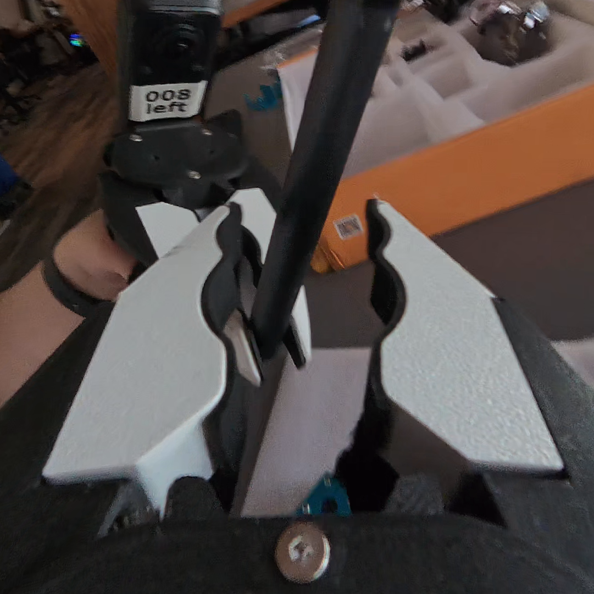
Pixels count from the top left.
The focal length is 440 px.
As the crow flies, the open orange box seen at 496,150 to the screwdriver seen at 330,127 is 0.24 metres.
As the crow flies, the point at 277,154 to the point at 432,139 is 0.23 metres.
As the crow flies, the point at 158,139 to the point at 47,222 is 3.01 metres.
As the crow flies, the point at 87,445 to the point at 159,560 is 0.02 metres.
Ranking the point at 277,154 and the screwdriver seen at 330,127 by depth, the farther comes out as the point at 277,154.
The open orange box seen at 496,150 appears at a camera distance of 0.31 metres.
